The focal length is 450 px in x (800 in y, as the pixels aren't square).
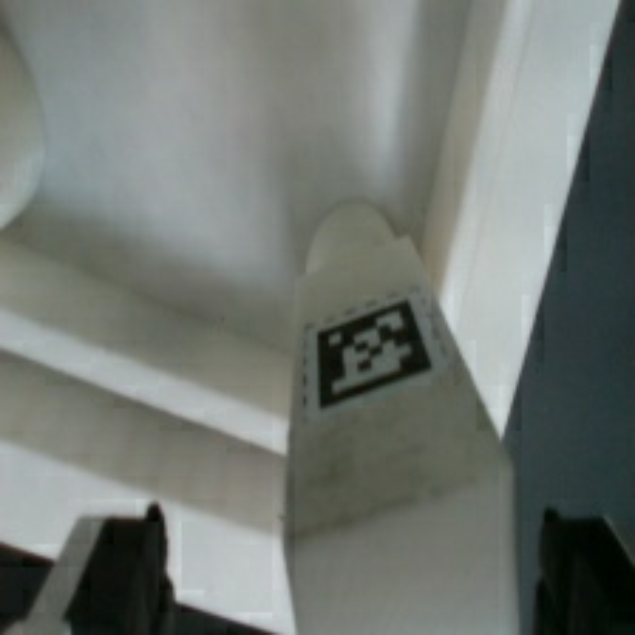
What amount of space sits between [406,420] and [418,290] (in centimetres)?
3.0

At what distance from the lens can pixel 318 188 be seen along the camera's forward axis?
0.138 meters

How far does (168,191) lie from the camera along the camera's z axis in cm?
13.6

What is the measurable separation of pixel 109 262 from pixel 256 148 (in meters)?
0.050

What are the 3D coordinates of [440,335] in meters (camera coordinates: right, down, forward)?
(0.022, 0.002, 0.083)

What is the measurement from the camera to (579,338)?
15.9 cm

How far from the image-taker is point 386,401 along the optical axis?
75mm

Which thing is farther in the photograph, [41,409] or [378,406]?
[41,409]

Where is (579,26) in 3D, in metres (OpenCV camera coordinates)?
(0.062, -0.039, 0.108)

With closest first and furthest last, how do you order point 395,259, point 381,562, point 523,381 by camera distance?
point 381,562 < point 395,259 < point 523,381

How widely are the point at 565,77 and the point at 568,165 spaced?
0.013 m

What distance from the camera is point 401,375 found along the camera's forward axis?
78 mm

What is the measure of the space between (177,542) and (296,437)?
0.078m

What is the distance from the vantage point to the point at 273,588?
142 mm

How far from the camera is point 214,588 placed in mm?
141

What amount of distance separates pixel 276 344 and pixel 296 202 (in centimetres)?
2.8

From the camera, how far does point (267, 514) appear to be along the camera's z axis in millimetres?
140

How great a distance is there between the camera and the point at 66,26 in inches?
4.92

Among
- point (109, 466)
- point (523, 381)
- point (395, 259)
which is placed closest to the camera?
point (395, 259)

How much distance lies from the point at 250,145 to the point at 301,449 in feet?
0.251

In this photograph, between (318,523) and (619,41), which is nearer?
(318,523)

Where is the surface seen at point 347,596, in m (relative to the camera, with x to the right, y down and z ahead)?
(0.003, 0.022, 0.061)

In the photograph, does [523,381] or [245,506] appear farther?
[523,381]
